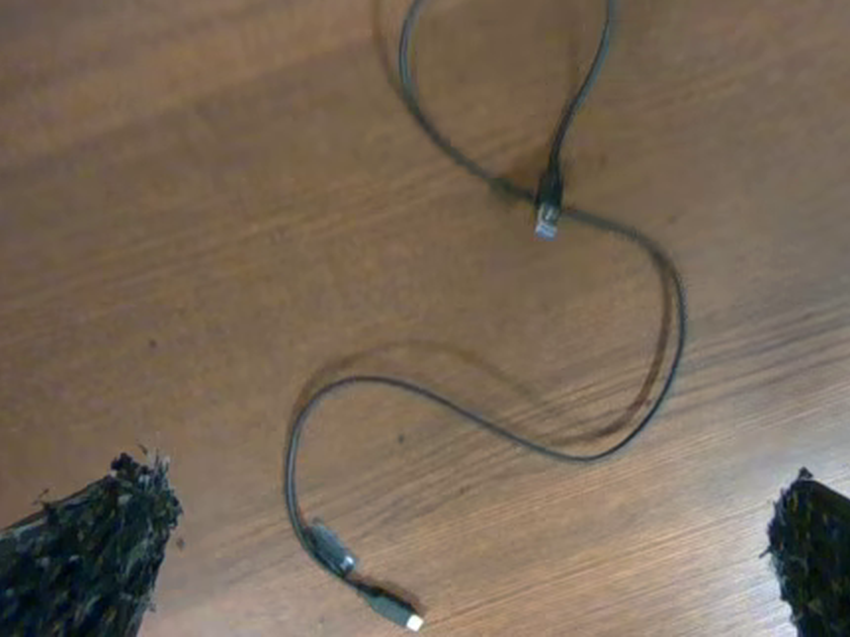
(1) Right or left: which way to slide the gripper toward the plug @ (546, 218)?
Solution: Right, as far as I can tell.
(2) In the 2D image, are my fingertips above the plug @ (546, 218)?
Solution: No.
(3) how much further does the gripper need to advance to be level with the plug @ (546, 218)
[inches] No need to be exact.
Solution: About 11 inches along the axis.
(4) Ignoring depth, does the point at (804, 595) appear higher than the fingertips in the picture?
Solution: No.
